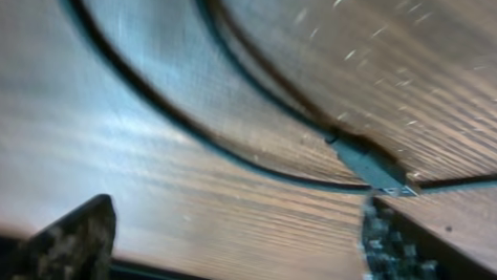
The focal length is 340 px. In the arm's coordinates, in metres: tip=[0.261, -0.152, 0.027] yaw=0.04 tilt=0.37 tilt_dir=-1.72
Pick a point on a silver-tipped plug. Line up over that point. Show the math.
Silver-tipped plug: at (377, 169)
Going straight down, the gripper lands at: (245, 111)
Error right in the image ~ 0.054 m
Error up in the image ~ -0.027 m
Image right, in the arm's axes = (cos(yaw), sin(yaw)) = (cos(0.04), sin(0.04)) = (0.999, 0.040)
Image up, in the arm's axes = (-sin(yaw), cos(yaw)) = (-0.040, 0.999)
Move = error right * image right + error up * image up = 0.054 * (0.999, 0.040) + (-0.027) * (-0.040, 0.999) = (0.055, -0.025) m
New position = tip + move = (0.261, -0.152) + (0.055, -0.025) = (0.316, -0.177) m
Distance to move = sqrt(0.055**2 + (-0.025)**2) = 0.060 m
Lined up to begin with (within 0.02 m)? 0.060 >= 0.02, so no
